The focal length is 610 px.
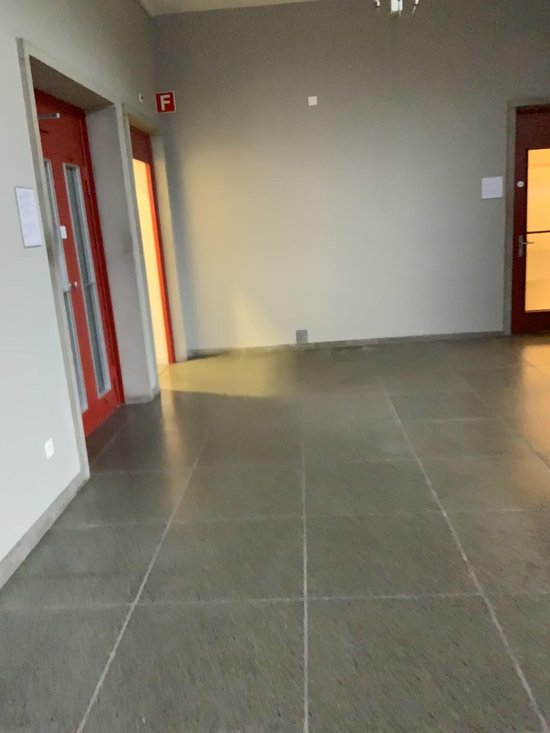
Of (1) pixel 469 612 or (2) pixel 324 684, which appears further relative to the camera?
(1) pixel 469 612

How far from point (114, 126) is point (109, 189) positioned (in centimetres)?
52

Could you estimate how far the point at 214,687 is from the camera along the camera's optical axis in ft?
6.49

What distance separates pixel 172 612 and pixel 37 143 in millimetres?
2446

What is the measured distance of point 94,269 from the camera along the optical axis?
15.5 feet

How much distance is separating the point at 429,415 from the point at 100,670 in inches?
116

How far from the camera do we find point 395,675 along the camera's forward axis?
1.98 meters

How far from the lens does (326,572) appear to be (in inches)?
102

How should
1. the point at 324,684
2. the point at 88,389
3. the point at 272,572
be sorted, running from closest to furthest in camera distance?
the point at 324,684
the point at 272,572
the point at 88,389

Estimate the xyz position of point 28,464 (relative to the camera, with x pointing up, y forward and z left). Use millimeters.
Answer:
(-523, 3035, 1215)

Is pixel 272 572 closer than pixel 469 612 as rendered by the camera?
No

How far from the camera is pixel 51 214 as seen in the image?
12.4 ft

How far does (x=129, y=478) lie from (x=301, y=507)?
1126mm

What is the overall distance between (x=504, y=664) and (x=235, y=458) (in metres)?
2.17

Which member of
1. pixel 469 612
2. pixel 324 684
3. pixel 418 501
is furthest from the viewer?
pixel 418 501

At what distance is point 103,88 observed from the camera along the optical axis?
4504 mm

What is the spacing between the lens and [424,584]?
246cm

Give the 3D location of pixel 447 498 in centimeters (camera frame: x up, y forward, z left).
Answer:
(-72, 314, -89)

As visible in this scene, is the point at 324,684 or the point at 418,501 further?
the point at 418,501

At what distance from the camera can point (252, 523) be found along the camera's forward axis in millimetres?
3029

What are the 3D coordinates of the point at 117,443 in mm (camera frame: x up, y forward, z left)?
(-593, 4250, 1085)

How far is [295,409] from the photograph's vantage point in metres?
4.77

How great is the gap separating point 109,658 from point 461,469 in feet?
7.06
